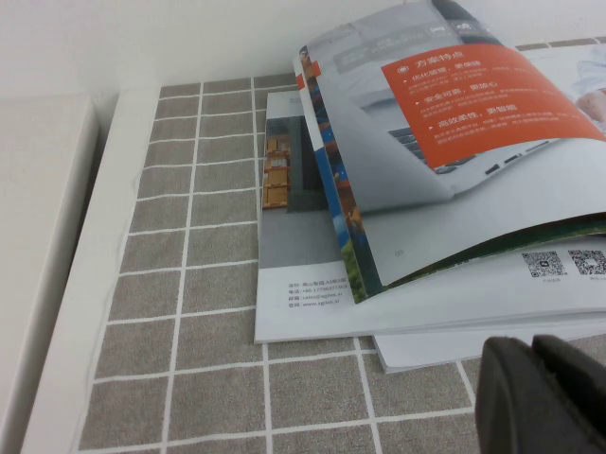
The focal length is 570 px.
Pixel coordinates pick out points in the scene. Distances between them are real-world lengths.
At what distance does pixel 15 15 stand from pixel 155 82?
4.86 inches

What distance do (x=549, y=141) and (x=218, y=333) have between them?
0.673 feet

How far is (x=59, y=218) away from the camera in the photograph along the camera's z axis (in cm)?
39.5

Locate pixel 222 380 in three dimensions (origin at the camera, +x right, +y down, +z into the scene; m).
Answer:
(-0.037, 0.071, 0.277)

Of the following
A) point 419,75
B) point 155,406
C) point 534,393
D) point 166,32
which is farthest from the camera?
point 166,32

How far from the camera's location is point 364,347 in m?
0.28

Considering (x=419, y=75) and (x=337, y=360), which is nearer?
(x=337, y=360)

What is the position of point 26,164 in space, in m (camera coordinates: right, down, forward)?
(-0.213, -0.055, 0.450)

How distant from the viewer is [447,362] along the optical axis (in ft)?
0.90

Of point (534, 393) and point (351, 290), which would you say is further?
point (351, 290)

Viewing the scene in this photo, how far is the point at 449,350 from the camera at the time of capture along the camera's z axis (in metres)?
0.28

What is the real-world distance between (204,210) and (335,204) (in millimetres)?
93

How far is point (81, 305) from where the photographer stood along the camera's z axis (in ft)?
1.07

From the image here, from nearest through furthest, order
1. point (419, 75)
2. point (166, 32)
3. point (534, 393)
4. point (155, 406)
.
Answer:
1. point (534, 393)
2. point (155, 406)
3. point (419, 75)
4. point (166, 32)

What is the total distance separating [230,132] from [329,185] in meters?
0.14

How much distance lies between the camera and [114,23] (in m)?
0.49

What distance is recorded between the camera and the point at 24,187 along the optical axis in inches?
16.73

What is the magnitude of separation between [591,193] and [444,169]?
0.07 m

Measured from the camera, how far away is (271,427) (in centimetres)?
25.6

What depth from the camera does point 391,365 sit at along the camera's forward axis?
0.900 feet

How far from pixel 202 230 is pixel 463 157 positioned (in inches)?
6.54

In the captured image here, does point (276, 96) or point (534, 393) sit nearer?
point (534, 393)

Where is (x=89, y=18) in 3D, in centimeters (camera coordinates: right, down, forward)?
(-17.7, -18.2, 48.6)
